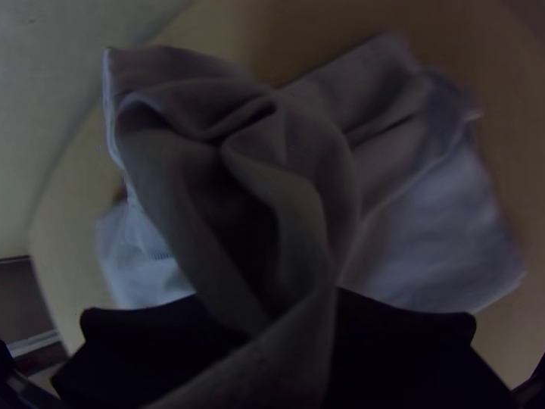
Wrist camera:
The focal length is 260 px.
How far from the camera would you say the spot at pixel (459, 111) is?
13.3 centimetres
Estimate depth: the t-shirt at (431, 234).
14.9 centimetres
How far off is the spot at pixel (477, 133) from whoever took this picture?
14.0 centimetres
